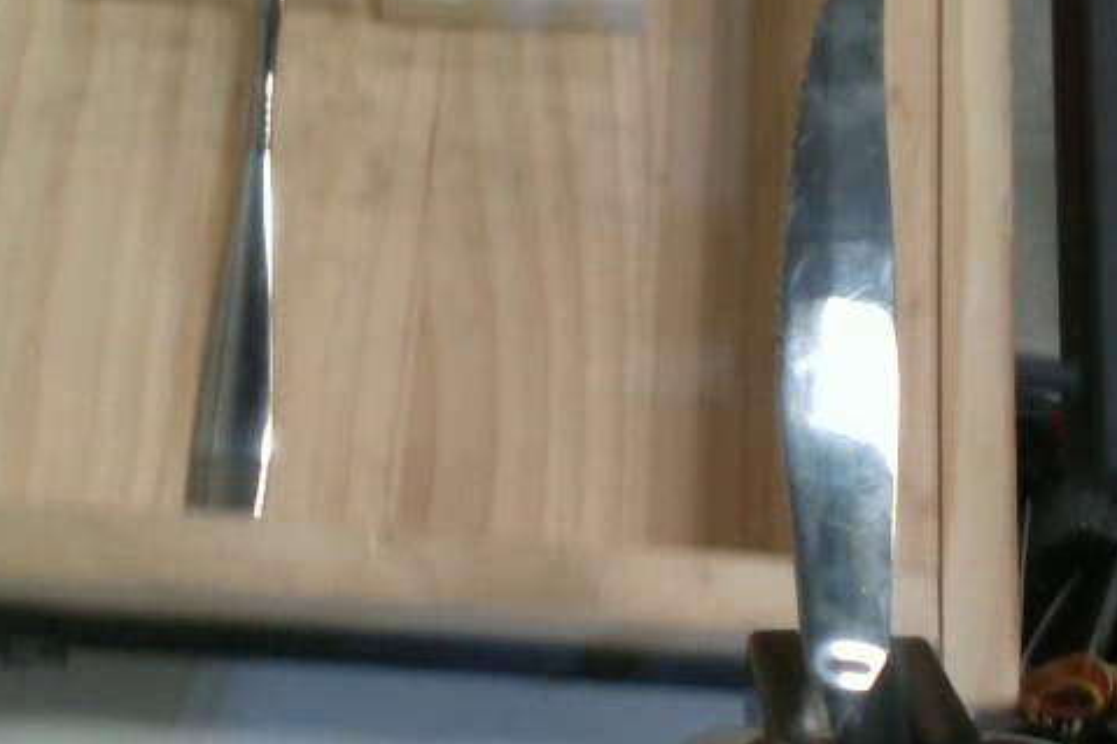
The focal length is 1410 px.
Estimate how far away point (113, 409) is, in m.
0.379
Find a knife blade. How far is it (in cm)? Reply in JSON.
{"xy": [842, 381], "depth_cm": 17.1}
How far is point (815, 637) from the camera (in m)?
0.170
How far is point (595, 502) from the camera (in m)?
0.391
